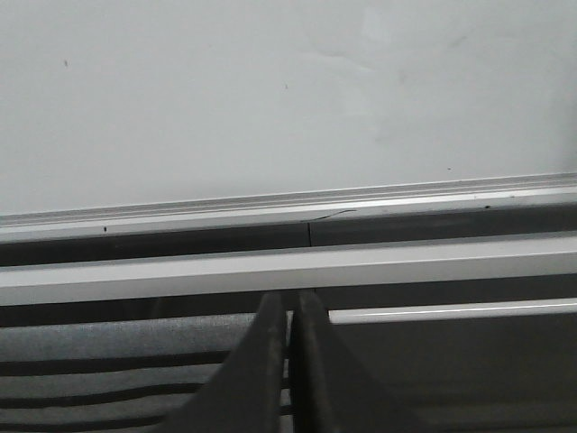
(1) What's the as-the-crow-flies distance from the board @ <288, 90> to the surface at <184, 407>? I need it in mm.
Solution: around 175 millimeters
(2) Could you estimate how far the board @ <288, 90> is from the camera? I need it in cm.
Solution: around 21.9 centimeters
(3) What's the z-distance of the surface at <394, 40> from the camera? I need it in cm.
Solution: around 20.3 centimeters
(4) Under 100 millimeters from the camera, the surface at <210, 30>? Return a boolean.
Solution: false
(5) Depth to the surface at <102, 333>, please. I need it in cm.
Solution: around 32.8 centimeters
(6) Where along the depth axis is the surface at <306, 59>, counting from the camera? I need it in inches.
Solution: around 8.2 inches
